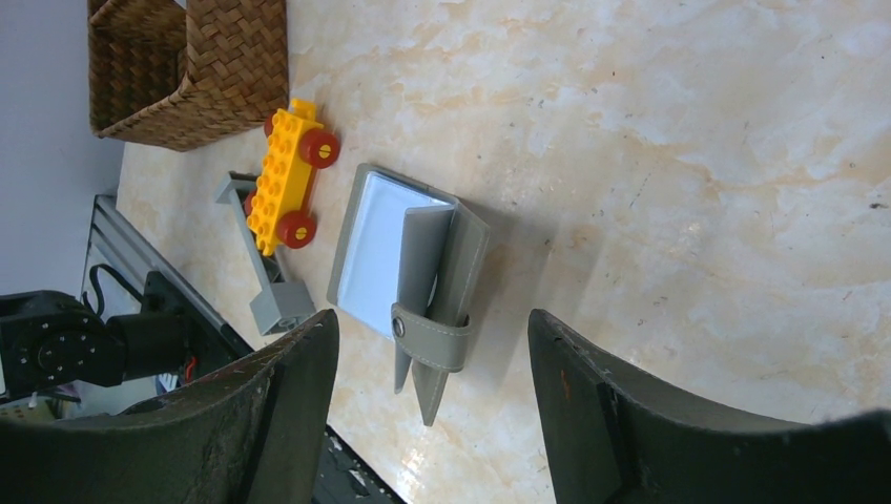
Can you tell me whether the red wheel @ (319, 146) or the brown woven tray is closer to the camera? The red wheel, by the look of it.
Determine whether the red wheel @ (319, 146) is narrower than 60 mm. Yes.
